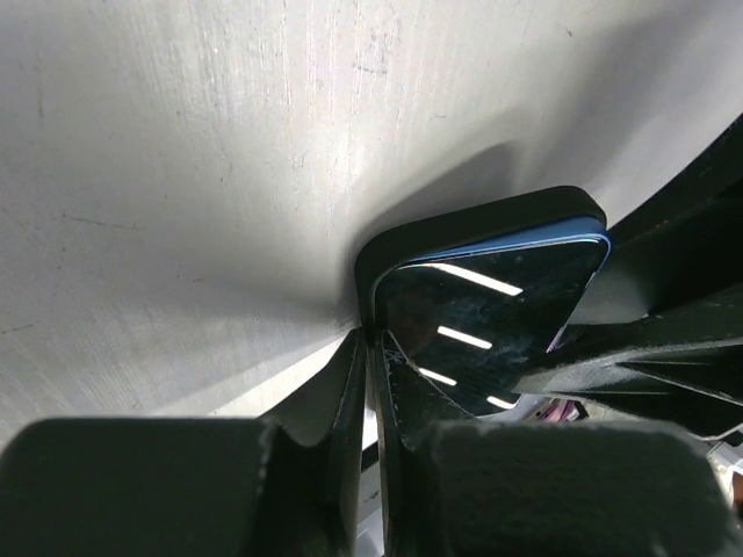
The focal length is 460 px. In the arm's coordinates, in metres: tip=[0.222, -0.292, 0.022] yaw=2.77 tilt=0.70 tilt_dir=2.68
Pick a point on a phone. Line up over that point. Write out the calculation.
Phone: pixel (478, 308)
Where the gripper would land: (357, 325)
Error right in the image ≈ 0.027 m
Error up in the image ≈ 0.015 m
Image right, in the arm's axes = (cos(yaw), sin(yaw)) = (cos(2.77), sin(2.77)) = (-0.932, 0.363)
Image up, in the arm's axes = (-sin(yaw), cos(yaw)) = (-0.363, -0.932)
Move = error right × image right + error up × image up = 0.027 × (-0.932, 0.363) + 0.015 × (-0.363, -0.932) = (-0.031, -0.004) m
Goal = tip + move = (0.222, -0.292) + (-0.031, -0.004) = (0.191, -0.296) m
Length of the move = √((-0.031)² + (-0.004)²) = 0.031 m
Lined up before the move (within 0.02 m)? 0.031 ≥ 0.02, so no
